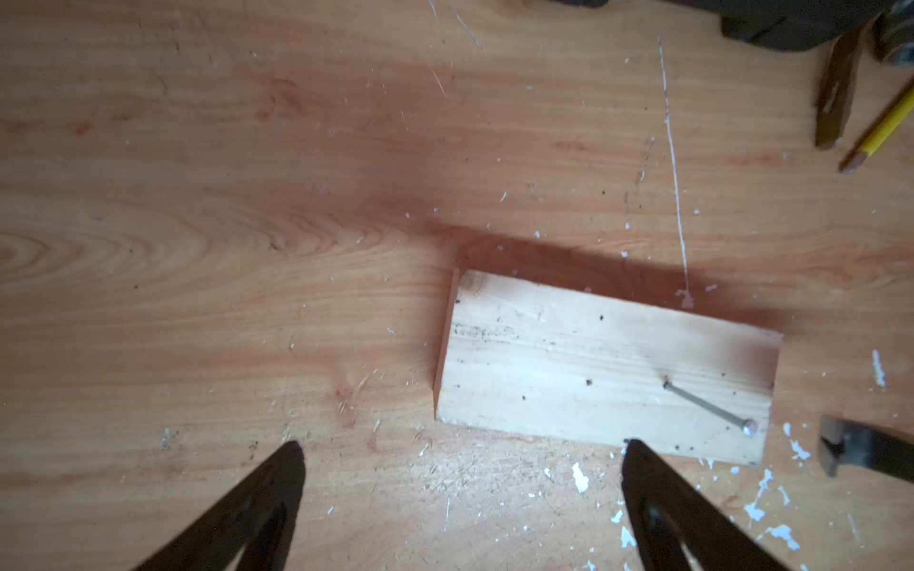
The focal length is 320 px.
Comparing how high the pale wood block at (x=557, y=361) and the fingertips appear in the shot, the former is higher.
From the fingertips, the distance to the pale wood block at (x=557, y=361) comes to 98 mm.
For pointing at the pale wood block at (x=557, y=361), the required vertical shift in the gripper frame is down.
